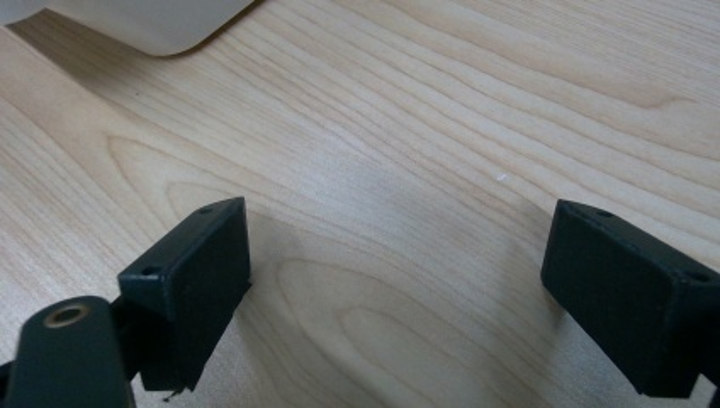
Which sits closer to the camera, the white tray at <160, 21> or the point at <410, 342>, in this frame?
the point at <410, 342>

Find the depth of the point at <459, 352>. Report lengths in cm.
9.2 centimetres

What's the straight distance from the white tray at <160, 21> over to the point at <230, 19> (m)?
0.033 metres

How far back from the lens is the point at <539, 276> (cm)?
10.1 centimetres

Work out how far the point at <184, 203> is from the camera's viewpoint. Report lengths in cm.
11.2 centimetres

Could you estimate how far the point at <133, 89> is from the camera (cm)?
13.4 centimetres

